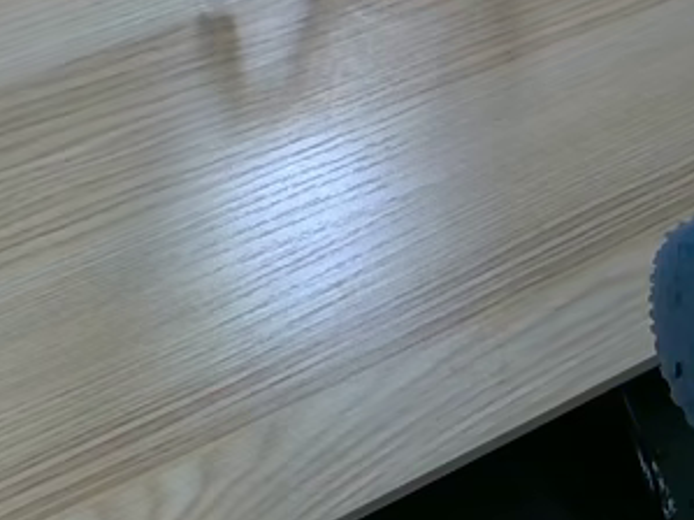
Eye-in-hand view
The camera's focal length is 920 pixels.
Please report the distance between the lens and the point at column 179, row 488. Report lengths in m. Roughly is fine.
~0.27 metres.

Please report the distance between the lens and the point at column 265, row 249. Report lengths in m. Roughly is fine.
~0.31 metres.

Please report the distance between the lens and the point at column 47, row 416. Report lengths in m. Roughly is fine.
~0.28 metres.

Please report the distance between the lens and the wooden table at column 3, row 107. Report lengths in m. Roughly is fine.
~0.33 metres.

